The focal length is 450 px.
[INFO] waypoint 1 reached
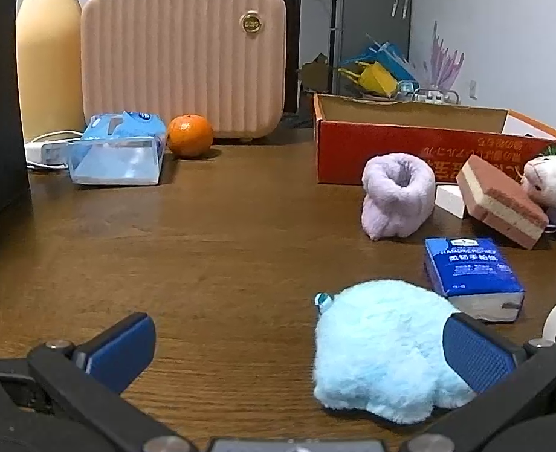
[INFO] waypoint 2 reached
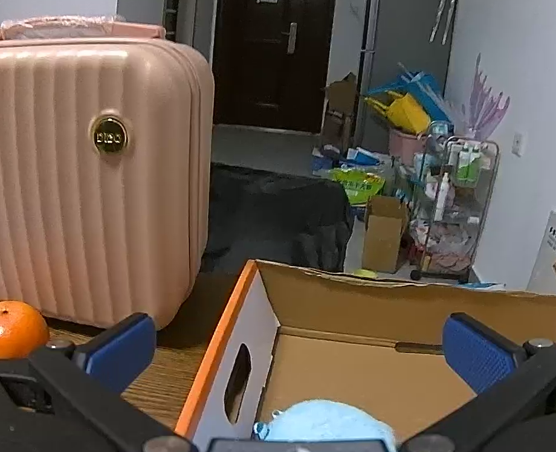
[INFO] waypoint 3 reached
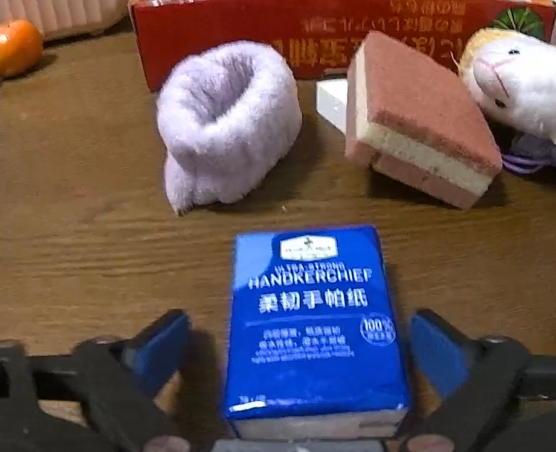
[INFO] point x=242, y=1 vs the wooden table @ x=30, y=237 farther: Point x=242, y=1.
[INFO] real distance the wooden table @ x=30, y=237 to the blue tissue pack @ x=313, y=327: 163 millimetres.
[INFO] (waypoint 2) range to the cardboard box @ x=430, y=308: 367 millimetres.
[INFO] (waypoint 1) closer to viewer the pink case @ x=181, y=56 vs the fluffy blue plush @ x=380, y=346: The fluffy blue plush.
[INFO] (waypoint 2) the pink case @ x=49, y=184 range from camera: 302 millimetres.
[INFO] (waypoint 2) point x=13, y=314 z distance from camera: 294 millimetres.
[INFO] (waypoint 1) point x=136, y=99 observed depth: 618 millimetres.
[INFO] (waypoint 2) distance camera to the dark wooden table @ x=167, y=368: 340 millimetres.
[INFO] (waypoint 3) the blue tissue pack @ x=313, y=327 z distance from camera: 136 millimetres.
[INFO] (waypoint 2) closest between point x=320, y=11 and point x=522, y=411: Point x=522, y=411.
